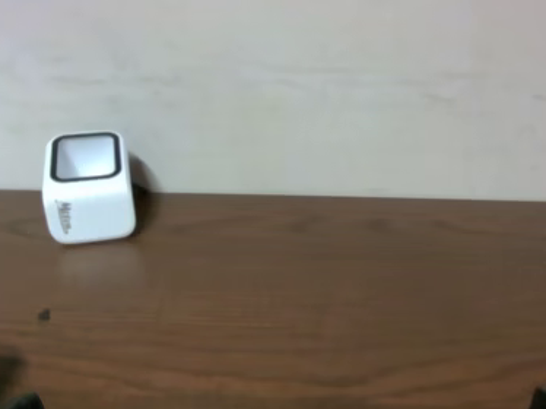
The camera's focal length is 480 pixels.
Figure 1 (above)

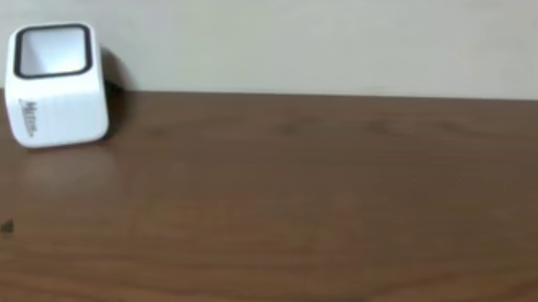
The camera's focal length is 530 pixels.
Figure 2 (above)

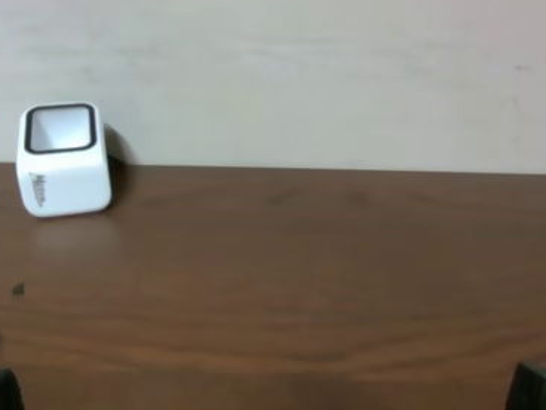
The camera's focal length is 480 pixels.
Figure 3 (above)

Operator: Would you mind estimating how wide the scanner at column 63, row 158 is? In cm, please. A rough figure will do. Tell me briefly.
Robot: Measured across, the scanner at column 63, row 158 comes to 9cm.
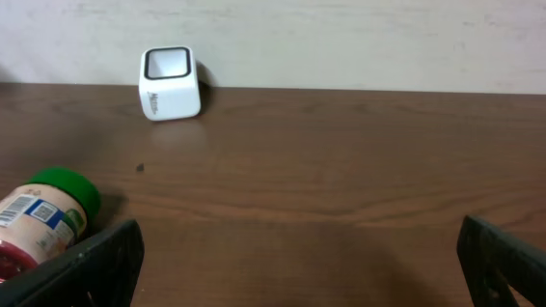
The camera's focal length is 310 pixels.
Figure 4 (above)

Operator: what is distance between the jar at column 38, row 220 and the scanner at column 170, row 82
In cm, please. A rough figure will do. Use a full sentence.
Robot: The direct distance between the jar at column 38, row 220 and the scanner at column 170, row 82 works out to 27cm.
